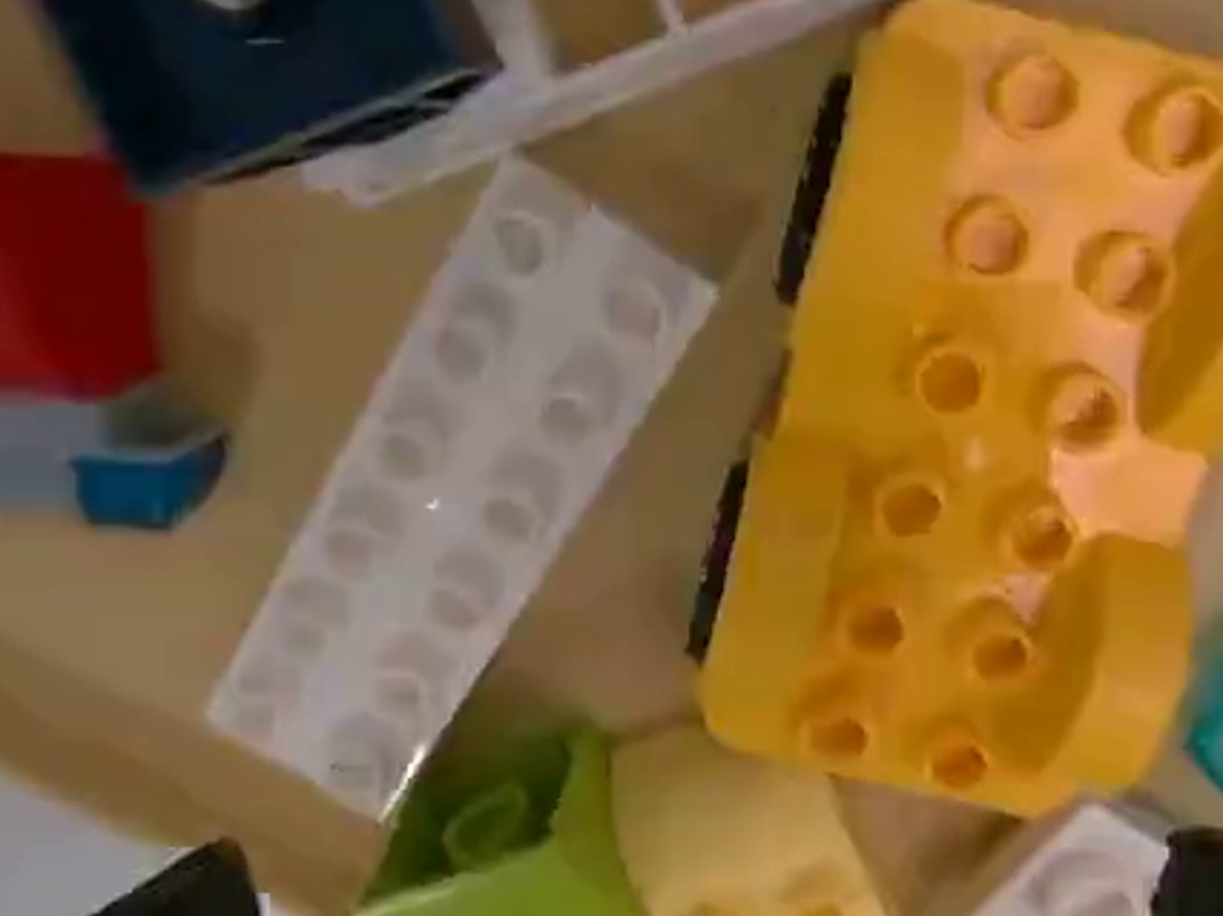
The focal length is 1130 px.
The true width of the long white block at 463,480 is 1.3 inches.
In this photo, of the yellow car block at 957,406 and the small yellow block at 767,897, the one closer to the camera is the yellow car block.
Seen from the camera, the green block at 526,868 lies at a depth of 6.0 inches.
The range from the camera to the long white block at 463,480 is 6.1 inches.
